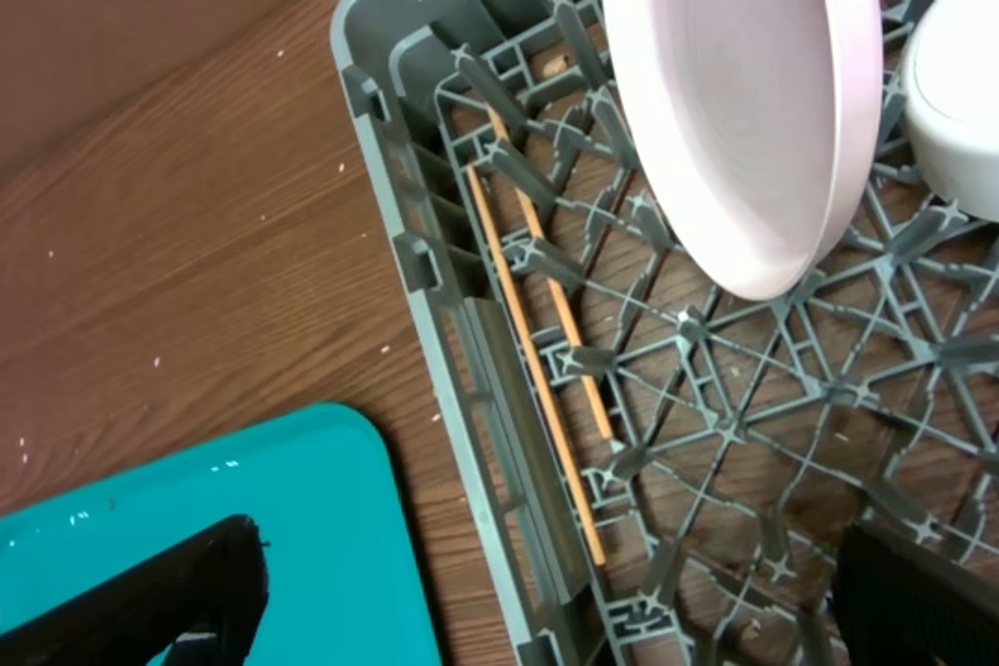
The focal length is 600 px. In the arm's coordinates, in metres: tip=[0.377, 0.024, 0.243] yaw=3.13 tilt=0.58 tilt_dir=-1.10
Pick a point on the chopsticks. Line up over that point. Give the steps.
Chopsticks: pixel (520, 320)
Spot straight below the gripper: (680, 429)
Error right in the image ~ -0.088 m
Error up in the image ~ 0.060 m
Image right, in the arm's axes = (cos(yaw), sin(yaw)) = (cos(3.13), sin(3.13)) = (-1.000, 0.012)
Image up, in the arm's axes = (-sin(yaw), cos(yaw)) = (-0.012, -1.000)
Move = error right * image right + error up * image up = -0.088 * (-1.000, 0.012) + 0.060 * (-0.012, -1.000) = (0.087, -0.061) m
Goal = tip + move = (0.377, 0.024) + (0.087, -0.061) = (0.464, -0.037) m
Distance to move = sqrt(0.087**2 + (-0.061)**2) = 0.106 m
Already lined up (within 0.02 m)? 0.106 >= 0.02, so no
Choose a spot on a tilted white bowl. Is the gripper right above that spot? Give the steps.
Tilted white bowl: pixel (748, 128)
Spot straight below the gripper: (680, 429)
Error right in the image ~ 0.036 m
Error up in the image ~ 0.126 m
Image right, in the arm's axes = (cos(yaw), sin(yaw)) = (cos(3.13), sin(3.13)) = (-1.000, 0.012)
Image up, in the arm's axes = (-sin(yaw), cos(yaw)) = (-0.012, -1.000)
Move = error right * image right + error up * image up = 0.036 * (-1.000, 0.012) + 0.126 * (-0.012, -1.000) = (-0.038, -0.126) m
Goal = tip + move = (0.377, 0.024) + (-0.038, -0.126) = (0.339, -0.102) m
Distance to move = sqrt((-0.038)**2 + (-0.126)**2) = 0.132 m
Lined up (within 0.02 m)? 0.132 >= 0.02, so no
